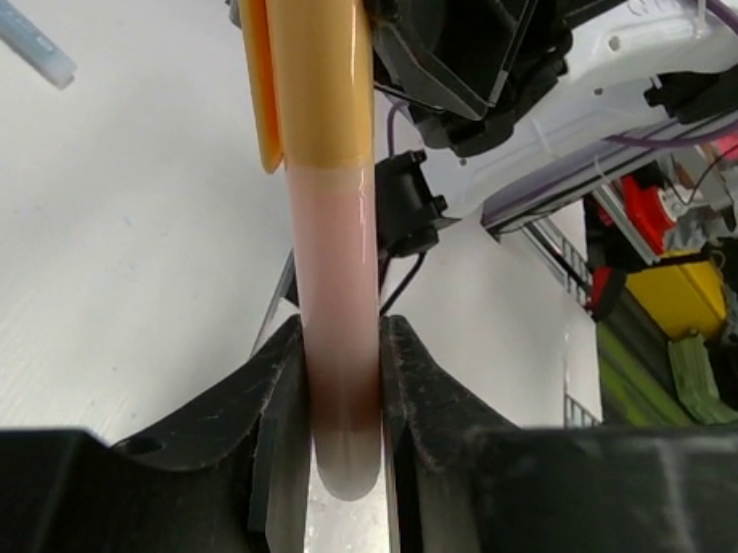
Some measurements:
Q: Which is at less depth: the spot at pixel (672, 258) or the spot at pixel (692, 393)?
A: spot at pixel (672, 258)
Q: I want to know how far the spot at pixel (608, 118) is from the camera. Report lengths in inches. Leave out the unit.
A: 18.1
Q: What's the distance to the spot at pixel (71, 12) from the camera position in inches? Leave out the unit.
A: 20.4
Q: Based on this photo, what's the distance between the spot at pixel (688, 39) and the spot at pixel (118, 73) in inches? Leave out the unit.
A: 17.3
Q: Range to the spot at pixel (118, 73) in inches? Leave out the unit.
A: 20.9
